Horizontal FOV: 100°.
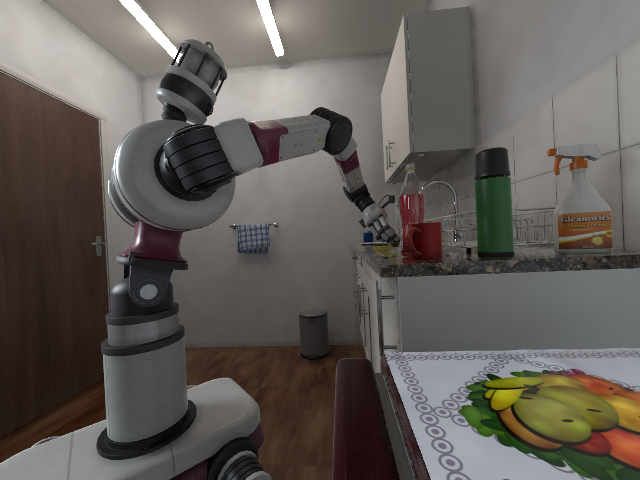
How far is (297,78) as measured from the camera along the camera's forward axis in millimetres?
2452

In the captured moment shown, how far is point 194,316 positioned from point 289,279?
0.984 meters

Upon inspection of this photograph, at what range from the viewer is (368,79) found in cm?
240.2

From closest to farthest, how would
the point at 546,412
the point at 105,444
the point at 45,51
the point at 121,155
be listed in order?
the point at 546,412, the point at 121,155, the point at 105,444, the point at 45,51

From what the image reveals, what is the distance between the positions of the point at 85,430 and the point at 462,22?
214.4 centimetres

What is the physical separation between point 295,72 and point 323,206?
125.1cm

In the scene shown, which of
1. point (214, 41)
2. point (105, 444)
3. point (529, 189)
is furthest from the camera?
point (214, 41)

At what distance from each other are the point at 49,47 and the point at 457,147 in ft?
8.615

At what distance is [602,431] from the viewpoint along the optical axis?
217mm

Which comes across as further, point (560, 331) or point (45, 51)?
point (45, 51)

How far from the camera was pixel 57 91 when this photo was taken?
1782mm

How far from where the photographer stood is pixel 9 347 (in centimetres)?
147.4

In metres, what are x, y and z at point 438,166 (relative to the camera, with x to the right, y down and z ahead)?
(0.758, -0.470, 1.718)

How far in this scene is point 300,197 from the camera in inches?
96.92

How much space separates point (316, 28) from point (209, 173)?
2.230 metres

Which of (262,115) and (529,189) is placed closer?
(529,189)

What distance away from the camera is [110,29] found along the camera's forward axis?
78.28 inches

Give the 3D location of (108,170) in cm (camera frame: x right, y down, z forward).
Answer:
(-169.1, -55.6, 214.8)

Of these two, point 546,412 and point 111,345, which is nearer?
point 546,412

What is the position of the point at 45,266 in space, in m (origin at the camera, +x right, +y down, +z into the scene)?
(-1.709, 0.165, 1.673)

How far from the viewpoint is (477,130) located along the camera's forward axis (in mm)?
1353

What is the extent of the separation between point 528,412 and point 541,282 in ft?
1.568

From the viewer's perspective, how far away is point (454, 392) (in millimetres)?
280
